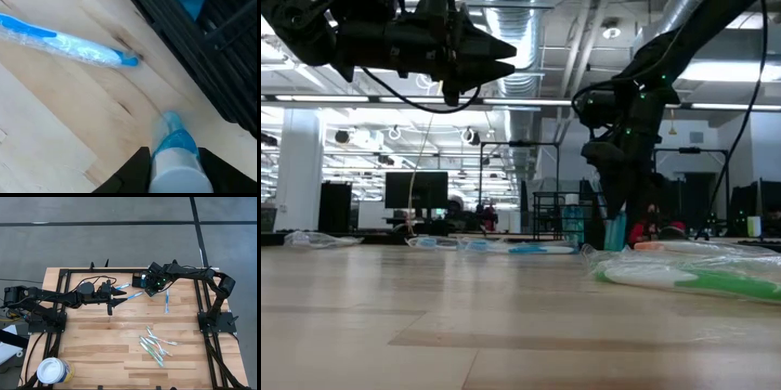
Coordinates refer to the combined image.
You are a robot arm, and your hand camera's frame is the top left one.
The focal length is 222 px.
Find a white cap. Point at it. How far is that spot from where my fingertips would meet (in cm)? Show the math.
Where the fingertips would meet: at (173, 156), depth ~ 10.9 cm
White cap: at (177, 174), depth ~ 7.0 cm
Forward = object depth - fingertip depth = 7.0 - 10.9 = -3.9 cm
Right of the fingertips ~ -0.3 cm
Down from the fingertips ~ -0.1 cm
Straight-line distance = sqrt(forward**2 + right**2 + down**2) = sqrt((-3.9)**2 + (-0.3)**2 + (-0.1)**2) = 3.9 cm
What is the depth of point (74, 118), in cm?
17.4
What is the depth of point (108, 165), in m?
0.175
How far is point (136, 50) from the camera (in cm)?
15.8
